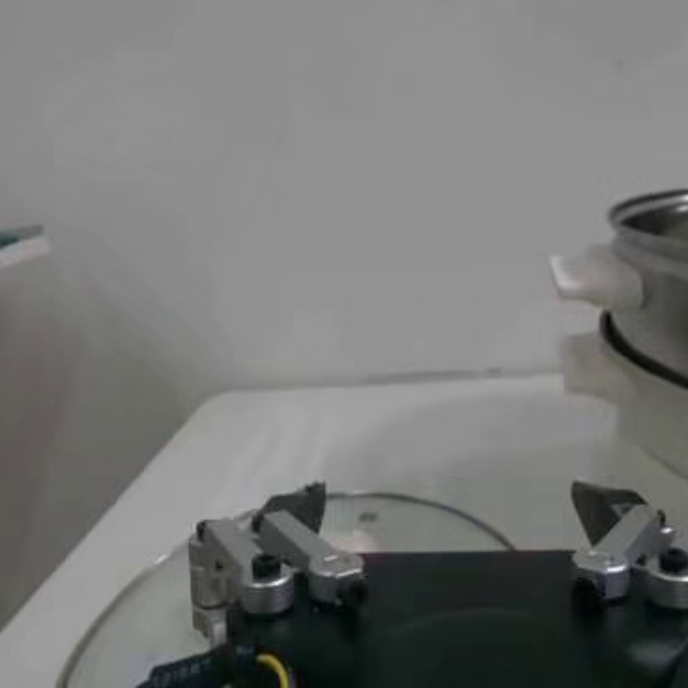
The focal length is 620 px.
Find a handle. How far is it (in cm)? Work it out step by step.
Pixel: (597, 281)
Edge pixels: (554, 277), (640, 277)
Apparent size = 640 - 554 = 86 px
True size ≈ 4.7 cm
Distance = focal length * true size / apparent size = 620 * 4.7 / 86 = 33.9 cm
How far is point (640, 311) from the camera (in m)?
0.330
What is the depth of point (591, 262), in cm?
35.9
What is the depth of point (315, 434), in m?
0.612
